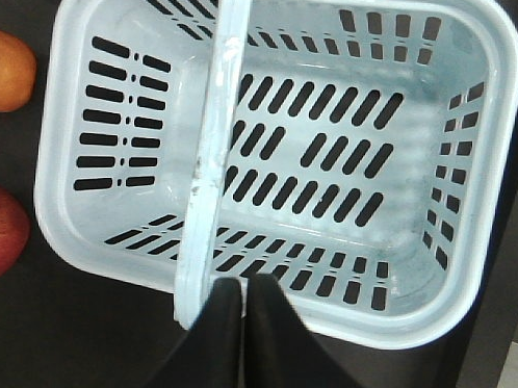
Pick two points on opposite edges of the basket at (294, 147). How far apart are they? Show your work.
Physical size: about 26.6 cm
Opposite edges: (44, 117), (501, 172)
Size in pixels = sqrt((501 - 44)^2 + (172 - 117)^2) = 460 px
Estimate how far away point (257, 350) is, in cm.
9.2
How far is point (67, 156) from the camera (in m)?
0.339
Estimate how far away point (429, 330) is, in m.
0.268
